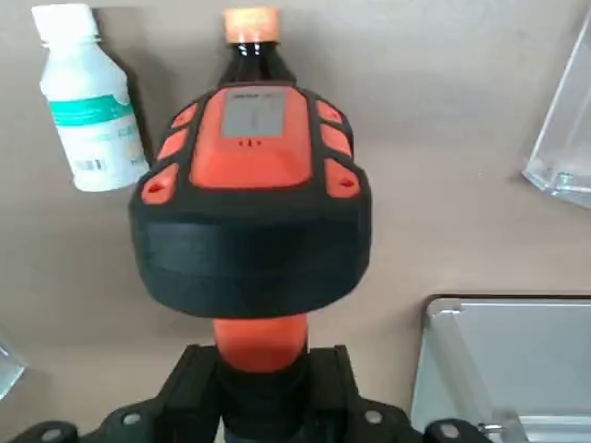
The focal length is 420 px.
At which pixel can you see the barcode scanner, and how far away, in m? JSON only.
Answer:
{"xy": [251, 237], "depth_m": 0.082}

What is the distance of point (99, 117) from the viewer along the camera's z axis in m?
0.230

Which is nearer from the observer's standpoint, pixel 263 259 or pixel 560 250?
pixel 263 259

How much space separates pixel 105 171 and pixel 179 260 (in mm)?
182

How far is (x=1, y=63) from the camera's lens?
0.258 meters

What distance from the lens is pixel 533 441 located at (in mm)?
210

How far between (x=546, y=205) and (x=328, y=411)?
25.0 centimetres

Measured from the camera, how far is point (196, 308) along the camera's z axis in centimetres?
8.8

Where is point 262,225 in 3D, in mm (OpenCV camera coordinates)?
(-7, 1, 82)

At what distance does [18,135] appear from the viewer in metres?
0.279

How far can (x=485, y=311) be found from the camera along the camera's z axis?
1.001 feet

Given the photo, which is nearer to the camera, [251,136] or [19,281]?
[251,136]

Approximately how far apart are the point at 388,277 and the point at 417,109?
127mm

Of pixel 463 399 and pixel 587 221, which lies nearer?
pixel 463 399

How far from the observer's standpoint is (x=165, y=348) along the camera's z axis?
36.5 centimetres

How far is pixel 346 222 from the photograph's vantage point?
0.087 meters

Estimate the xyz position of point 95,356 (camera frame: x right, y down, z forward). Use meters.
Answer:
(-0.184, 0.124, 0.374)

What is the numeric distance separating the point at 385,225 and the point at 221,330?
8.13 inches
